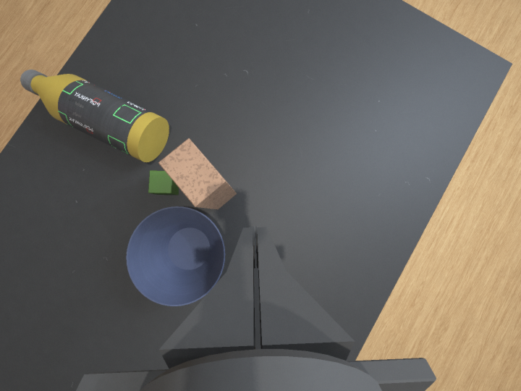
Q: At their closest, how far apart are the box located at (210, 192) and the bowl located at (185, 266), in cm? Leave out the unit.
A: 1.0
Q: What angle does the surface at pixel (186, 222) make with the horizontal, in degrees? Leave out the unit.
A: 61
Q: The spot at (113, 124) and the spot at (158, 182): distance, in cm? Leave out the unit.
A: 8.6
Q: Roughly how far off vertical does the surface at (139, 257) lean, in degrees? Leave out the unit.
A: 25
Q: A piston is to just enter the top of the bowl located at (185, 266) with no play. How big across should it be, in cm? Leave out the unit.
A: 11.6
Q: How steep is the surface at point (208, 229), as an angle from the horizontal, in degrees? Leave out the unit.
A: 62
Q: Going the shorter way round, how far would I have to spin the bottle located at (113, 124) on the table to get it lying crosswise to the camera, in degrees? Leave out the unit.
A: 26
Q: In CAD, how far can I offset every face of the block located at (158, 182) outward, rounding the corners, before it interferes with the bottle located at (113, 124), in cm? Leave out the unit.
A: 1.4
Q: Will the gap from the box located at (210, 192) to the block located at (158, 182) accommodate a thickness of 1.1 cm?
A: yes
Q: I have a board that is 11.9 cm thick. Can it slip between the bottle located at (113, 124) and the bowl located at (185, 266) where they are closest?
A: no
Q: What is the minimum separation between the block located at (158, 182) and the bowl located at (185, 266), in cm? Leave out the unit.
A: 2.9
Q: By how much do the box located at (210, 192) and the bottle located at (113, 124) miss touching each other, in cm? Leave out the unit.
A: 6.6
